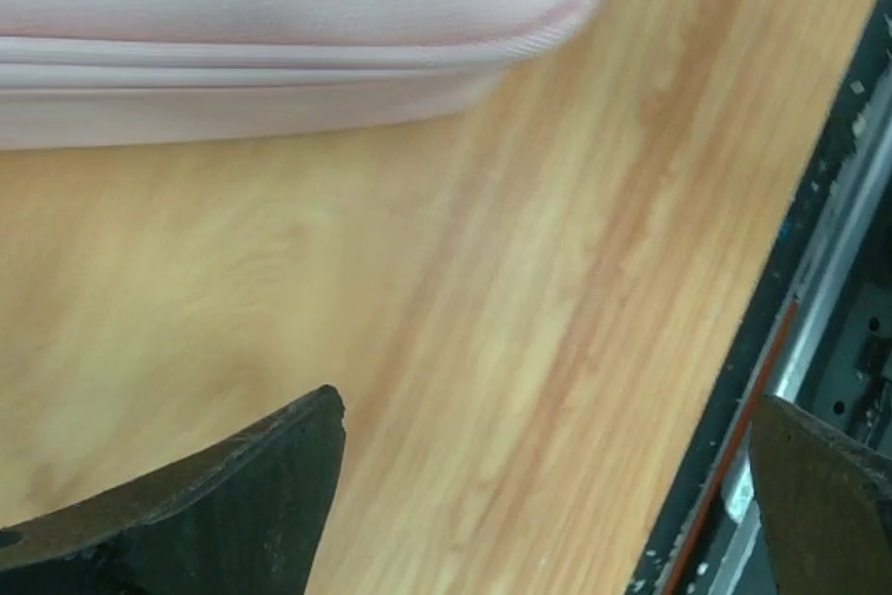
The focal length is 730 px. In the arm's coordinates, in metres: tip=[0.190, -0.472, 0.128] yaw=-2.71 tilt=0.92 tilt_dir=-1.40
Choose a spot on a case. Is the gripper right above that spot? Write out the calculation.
Case: at (37, 29)
Spot straight below the gripper: (438, 363)
Error right in the image ≈ -0.093 m
Error up in the image ≈ 0.069 m
Image right, in the arm's axes = (cos(yaw), sin(yaw)) = (cos(-2.71), sin(-2.71)) = (-0.908, -0.418)
Image up, in the arm's axes = (-sin(yaw), cos(yaw)) = (0.418, -0.908)
Move = error right × image right + error up × image up = -0.093 × (-0.908, -0.418) + 0.069 × (0.418, -0.908) = (0.113, -0.024) m
Target = tip + move = (0.190, -0.472) + (0.113, -0.024) = (0.303, -0.496) m
Length of the move = √(0.113² + (-0.024)²) = 0.116 m
Lined up (within 0.02 m)? 0.116 ≥ 0.02, so no
